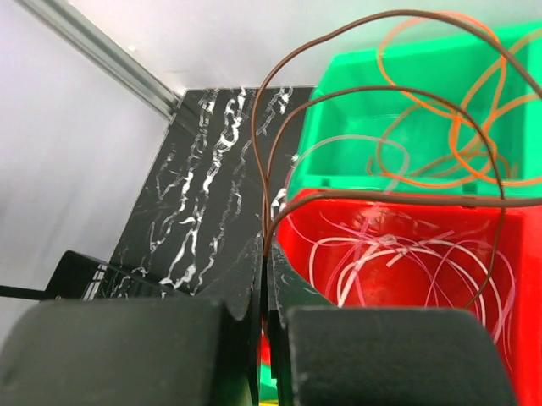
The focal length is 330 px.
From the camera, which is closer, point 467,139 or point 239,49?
point 467,139

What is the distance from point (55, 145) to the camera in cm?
41.1

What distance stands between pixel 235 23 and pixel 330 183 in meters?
0.201

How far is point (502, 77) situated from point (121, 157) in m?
0.460

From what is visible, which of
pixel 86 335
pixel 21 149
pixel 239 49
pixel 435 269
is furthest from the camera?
pixel 21 149

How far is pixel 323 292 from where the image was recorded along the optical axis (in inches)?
11.09

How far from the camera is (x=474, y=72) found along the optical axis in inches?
9.46

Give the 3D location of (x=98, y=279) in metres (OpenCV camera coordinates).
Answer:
(-0.228, 0.097, 0.430)

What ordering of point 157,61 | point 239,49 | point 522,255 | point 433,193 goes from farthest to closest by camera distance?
point 157,61 > point 239,49 > point 433,193 > point 522,255

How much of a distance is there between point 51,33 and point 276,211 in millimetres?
336

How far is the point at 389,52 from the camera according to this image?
0.815 feet

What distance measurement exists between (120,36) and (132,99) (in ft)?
0.304

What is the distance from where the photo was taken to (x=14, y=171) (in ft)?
1.249

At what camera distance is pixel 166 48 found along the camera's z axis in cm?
40.3

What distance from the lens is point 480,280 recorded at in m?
0.228

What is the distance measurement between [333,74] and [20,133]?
1.172 ft

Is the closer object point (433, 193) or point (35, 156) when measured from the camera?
point (433, 193)

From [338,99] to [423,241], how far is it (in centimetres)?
15.1

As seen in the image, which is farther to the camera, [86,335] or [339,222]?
[339,222]

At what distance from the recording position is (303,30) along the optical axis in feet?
0.985

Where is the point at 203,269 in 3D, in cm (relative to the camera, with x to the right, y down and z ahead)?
(-7.4, 6.8, 35.5)

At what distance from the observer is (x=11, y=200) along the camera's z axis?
384 mm

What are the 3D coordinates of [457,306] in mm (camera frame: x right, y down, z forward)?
(131, 71, 231)
